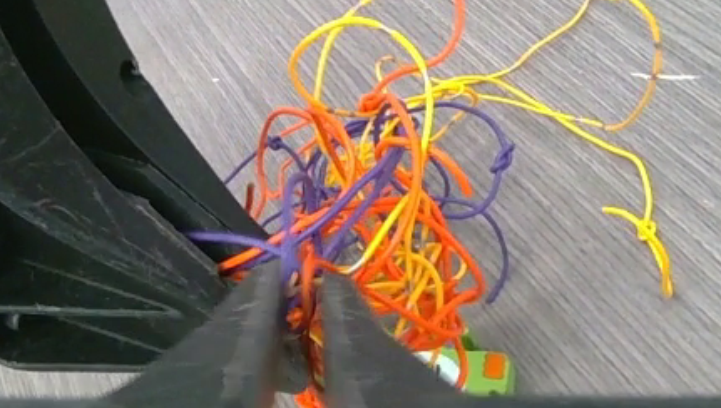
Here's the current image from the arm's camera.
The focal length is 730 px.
Along the viewing axis, point (x=280, y=91) lies beyond point (x=216, y=388) by 28.8 centimeters.
Along the viewing axis, point (x=479, y=320) lies beyond point (x=47, y=367) by 10.8 centimeters.
Along the viewing axis, point (x=653, y=4) lies beyond point (x=511, y=377) by 7.5 centimeters.
The camera is separated from point (x=221, y=168) by 35.7 centimeters.
The estimated distance from point (x=653, y=4) to point (x=479, y=320) is 16.5 centimeters.
